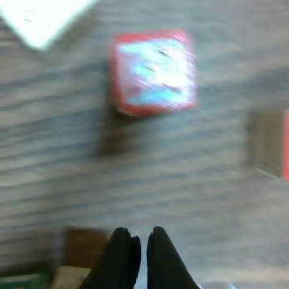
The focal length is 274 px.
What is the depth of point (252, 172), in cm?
14.0
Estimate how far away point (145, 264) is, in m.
0.14
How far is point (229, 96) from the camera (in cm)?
13.5
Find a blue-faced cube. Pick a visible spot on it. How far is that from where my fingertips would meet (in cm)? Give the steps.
Where the fingertips would meet: pixel (130, 242), depth ~ 9.5 cm
Blue-faced cube: pixel (152, 73), depth ~ 10.3 cm
Ahead = object depth - fingertip depth = 10.3 - 9.5 = 0.8 cm
Right of the fingertips ~ 0.8 cm
Down from the fingertips ~ -6.1 cm
Straight-line distance = sqrt(ahead**2 + right**2 + down**2) = sqrt(0.8**2 + 0.8**2 + (-6.1)**2) = 6.2 cm
